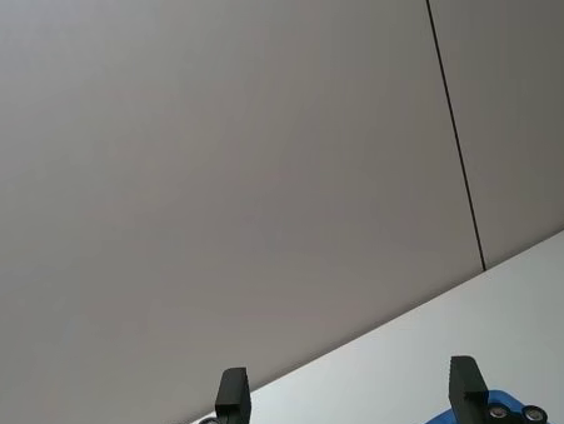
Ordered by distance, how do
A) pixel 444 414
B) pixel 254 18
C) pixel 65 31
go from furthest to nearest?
1. pixel 254 18
2. pixel 65 31
3. pixel 444 414

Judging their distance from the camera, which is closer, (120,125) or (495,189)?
(120,125)

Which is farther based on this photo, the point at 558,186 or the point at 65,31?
the point at 558,186

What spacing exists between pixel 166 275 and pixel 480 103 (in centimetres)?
42.7

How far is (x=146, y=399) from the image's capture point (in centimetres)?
51.8

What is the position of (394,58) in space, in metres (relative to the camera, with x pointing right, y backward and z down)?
(0.128, -0.552, -0.175)

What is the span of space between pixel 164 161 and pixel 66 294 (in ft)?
0.506

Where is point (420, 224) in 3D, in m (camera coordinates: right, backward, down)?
(0.172, -0.600, 0.015)

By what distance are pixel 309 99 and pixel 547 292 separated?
365 millimetres

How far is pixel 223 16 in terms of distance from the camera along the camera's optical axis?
488 millimetres

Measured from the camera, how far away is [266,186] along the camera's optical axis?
52.8cm

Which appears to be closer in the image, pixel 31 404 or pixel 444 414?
pixel 444 414

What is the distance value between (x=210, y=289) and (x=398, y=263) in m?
0.231

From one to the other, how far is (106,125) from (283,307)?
26.2 centimetres

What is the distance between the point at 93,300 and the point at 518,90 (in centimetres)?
56.0

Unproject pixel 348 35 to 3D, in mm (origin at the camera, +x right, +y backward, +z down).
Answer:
(72, -530, -191)

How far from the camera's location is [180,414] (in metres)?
0.533

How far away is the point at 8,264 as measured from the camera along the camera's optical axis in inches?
18.05

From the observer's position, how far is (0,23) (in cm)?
43.5

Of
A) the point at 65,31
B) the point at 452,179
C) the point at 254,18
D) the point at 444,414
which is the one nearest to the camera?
the point at 444,414

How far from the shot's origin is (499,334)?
1.727ft

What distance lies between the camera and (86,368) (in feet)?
1.619

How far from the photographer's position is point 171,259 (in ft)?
1.661
